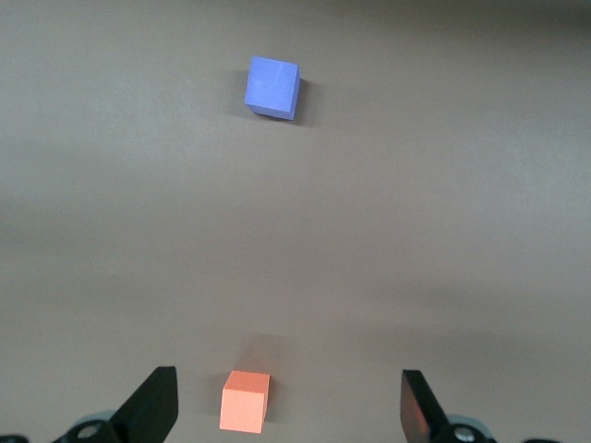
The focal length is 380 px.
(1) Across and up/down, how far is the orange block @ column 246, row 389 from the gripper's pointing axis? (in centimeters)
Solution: Left by 8.9 cm, down by 20.5 cm
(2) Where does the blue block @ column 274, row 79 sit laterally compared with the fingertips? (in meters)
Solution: Left by 0.041 m
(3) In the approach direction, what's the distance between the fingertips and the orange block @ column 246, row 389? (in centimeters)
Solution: Approx. 36.9 cm
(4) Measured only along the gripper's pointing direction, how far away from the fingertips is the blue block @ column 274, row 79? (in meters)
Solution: Approx. 0.351 m
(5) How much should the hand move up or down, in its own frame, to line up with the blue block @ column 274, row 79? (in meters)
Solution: Up by 0.224 m
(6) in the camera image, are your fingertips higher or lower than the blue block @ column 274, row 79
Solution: Lower
